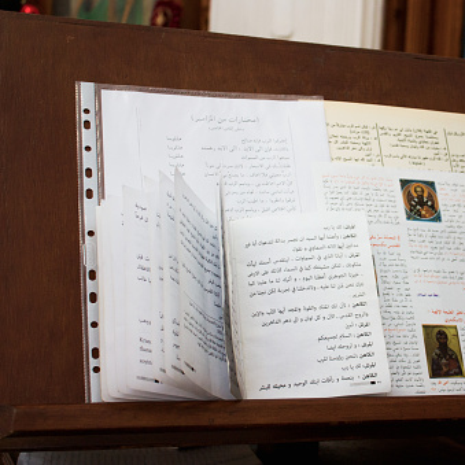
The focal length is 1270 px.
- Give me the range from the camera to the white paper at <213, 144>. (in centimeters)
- 117.6cm
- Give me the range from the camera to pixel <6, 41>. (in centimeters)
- 114.5cm
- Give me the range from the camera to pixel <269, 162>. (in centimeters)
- 119.0cm
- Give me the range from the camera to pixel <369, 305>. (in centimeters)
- 111.7cm
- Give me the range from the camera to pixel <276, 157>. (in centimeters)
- 119.5cm
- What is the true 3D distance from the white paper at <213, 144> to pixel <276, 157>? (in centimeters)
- 6.1cm
